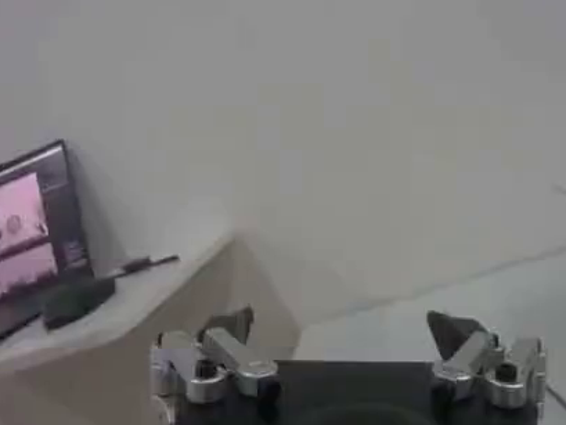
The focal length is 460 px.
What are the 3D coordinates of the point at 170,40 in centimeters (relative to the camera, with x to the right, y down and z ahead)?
(-18.1, -27.9, 75.3)

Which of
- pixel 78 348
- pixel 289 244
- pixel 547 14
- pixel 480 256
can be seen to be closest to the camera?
pixel 78 348

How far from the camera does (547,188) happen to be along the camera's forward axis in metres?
0.650

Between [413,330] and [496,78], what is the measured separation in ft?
1.254

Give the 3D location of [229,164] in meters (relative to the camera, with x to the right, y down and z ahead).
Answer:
(-0.089, -0.081, 0.775)

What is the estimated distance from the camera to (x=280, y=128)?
0.738 metres

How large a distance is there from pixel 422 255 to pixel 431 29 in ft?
1.134

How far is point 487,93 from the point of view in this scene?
25.28 inches

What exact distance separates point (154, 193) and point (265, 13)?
0.358 meters

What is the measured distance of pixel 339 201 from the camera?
2.428 ft

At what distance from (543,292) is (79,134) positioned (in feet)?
2.585

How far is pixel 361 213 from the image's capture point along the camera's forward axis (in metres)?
0.735

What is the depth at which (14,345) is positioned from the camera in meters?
0.556

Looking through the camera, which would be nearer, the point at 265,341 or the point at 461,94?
the point at 461,94

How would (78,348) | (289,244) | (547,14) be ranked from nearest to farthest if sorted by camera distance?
1. (78,348)
2. (547,14)
3. (289,244)

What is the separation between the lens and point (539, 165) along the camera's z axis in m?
0.645

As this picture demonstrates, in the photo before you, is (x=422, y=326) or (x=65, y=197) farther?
(x=65, y=197)

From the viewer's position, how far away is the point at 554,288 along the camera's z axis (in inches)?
22.69

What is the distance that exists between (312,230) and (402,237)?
14.9 centimetres

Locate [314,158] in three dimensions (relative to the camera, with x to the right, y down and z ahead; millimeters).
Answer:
(53, -87, 734)

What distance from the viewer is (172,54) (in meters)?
0.757

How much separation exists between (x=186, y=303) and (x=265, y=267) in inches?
6.77
